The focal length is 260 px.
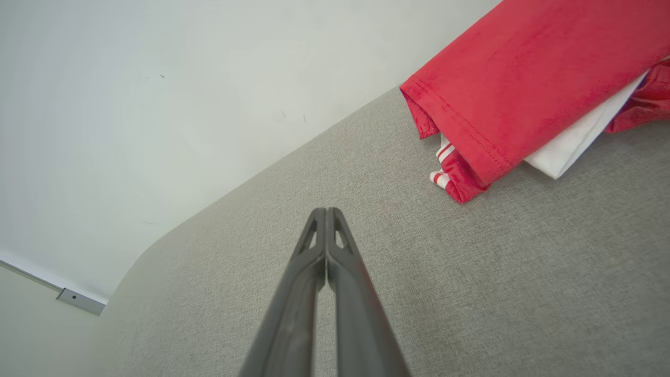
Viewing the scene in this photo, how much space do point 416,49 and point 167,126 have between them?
21.82 inches

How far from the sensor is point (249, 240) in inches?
12.14

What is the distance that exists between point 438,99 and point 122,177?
75.6 centimetres

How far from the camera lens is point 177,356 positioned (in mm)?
254

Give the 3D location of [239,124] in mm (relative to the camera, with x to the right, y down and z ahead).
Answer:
(-210, -143, 573)

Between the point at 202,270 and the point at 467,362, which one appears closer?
the point at 467,362

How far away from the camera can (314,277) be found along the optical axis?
0.073 metres

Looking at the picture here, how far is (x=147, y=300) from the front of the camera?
36.7 cm

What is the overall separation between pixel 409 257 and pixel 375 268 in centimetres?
2.7

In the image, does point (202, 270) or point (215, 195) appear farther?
point (215, 195)

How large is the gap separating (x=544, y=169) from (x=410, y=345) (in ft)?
0.421

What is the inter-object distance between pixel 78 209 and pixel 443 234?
943 mm

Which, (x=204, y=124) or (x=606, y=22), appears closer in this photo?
(x=606, y=22)

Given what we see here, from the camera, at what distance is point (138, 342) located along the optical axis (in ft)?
1.022

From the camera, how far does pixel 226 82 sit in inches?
20.44

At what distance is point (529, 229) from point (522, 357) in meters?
0.069

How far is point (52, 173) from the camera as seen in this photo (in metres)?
0.621

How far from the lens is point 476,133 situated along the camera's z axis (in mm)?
165

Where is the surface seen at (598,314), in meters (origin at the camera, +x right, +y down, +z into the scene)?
(0.123, 0.059, 0.113)

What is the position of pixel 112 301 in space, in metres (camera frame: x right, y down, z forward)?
(-0.428, 0.219, 0.479)

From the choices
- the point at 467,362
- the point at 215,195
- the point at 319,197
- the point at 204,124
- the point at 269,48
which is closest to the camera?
the point at 467,362

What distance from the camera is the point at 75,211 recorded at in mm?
693

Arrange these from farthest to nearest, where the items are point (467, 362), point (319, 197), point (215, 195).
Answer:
1. point (215, 195)
2. point (319, 197)
3. point (467, 362)
